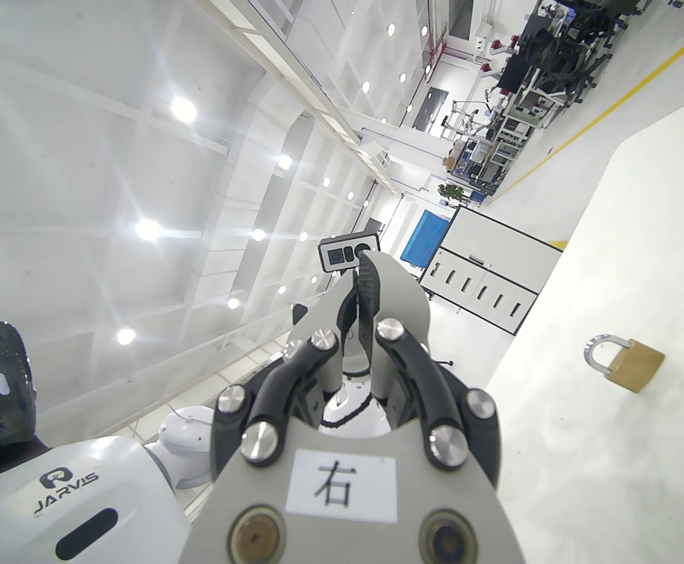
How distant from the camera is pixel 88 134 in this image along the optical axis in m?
2.177

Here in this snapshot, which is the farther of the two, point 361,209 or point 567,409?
point 361,209

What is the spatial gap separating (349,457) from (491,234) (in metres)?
2.233

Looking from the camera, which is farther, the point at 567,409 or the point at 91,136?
the point at 91,136

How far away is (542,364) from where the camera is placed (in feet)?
1.264

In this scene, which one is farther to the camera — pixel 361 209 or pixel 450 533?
pixel 361 209

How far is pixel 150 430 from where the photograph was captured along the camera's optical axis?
13.615ft

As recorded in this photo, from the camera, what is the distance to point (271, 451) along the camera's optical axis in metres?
0.061

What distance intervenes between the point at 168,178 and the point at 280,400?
12.799ft

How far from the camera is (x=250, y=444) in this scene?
62mm

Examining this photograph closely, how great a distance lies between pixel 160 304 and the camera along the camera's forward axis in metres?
3.891

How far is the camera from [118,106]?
225.8 cm

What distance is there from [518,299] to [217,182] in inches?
155.19

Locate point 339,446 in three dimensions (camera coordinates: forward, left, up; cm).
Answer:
(6.5, 0.2, -4.7)

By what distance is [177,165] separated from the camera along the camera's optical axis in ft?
10.220

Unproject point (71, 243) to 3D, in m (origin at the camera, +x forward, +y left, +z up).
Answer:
(2.435, 2.879, 0.238)

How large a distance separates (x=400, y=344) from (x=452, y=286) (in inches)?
83.88
